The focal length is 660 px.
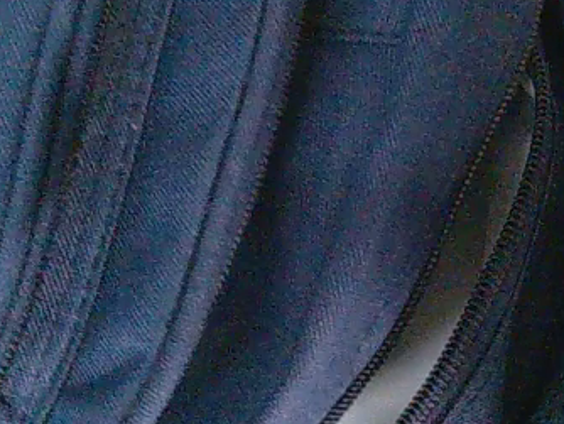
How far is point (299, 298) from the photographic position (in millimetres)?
131

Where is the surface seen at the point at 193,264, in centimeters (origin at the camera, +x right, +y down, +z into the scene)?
(-1.6, 1.0, 12.1)

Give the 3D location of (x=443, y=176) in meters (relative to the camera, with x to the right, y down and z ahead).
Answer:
(0.031, -0.007, 0.126)

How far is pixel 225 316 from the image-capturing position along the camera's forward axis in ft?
0.446

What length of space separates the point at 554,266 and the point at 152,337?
0.091 m

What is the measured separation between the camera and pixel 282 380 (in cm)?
13.1

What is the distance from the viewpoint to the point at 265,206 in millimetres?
134

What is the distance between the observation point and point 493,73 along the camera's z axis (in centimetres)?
12.6

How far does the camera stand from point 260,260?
13.4 centimetres

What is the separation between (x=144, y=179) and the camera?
122 millimetres

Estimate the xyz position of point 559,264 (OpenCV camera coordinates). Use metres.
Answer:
(0.065, 0.012, 0.148)

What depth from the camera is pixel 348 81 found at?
0.128 m

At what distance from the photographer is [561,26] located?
15.1 cm

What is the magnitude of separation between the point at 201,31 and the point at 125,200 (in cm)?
3.3

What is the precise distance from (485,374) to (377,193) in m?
0.047

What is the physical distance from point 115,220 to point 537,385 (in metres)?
0.099
